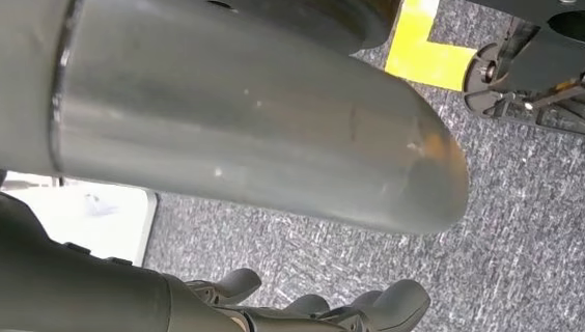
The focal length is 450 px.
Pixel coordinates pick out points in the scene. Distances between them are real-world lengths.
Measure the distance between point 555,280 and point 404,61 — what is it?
1.231ft

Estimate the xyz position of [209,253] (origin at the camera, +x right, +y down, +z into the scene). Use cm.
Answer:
(-19.2, 20.4, 103.2)

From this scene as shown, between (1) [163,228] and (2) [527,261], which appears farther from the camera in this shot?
(1) [163,228]

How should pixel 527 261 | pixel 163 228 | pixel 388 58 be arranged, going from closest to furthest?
pixel 527 261 < pixel 388 58 < pixel 163 228

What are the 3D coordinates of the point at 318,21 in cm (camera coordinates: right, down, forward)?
(0.7, -4.0, 12.5)

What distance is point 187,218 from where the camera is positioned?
3.612 ft

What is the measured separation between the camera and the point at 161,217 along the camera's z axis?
3.891 ft

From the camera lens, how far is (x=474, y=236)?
604 millimetres

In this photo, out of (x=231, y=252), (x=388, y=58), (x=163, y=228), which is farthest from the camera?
(x=163, y=228)

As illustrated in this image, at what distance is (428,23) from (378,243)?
34.7 centimetres

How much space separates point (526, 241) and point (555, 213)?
5.0 centimetres

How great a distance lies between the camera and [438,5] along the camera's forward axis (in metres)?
0.66

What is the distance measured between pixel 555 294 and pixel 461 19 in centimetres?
38.9

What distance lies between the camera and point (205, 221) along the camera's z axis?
1.04m

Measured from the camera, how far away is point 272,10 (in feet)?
0.40

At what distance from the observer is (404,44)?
69.7cm

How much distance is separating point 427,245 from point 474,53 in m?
0.28

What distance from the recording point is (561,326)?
1.715 feet

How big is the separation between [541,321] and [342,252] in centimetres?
32.1

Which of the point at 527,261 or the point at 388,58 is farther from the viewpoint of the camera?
the point at 388,58

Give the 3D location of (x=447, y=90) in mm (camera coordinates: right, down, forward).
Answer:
(224, -108, 643)

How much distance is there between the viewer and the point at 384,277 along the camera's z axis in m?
0.70
